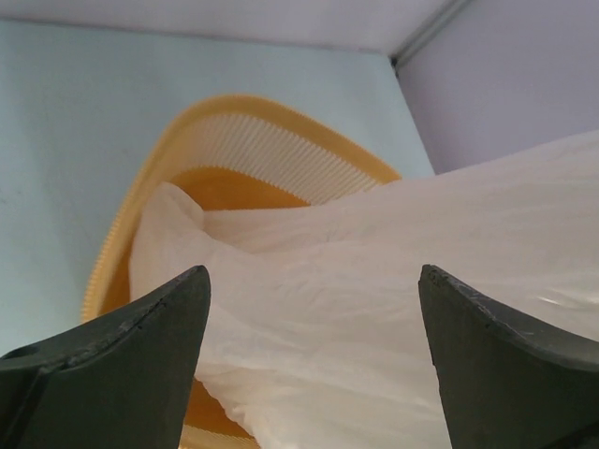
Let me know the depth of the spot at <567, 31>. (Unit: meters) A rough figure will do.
0.65
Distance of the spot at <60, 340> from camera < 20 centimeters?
yes
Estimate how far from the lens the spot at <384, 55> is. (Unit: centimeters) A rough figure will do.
91
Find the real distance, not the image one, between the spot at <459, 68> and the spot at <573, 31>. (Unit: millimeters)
222
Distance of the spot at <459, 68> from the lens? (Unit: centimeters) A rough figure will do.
83
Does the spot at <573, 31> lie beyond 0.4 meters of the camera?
yes
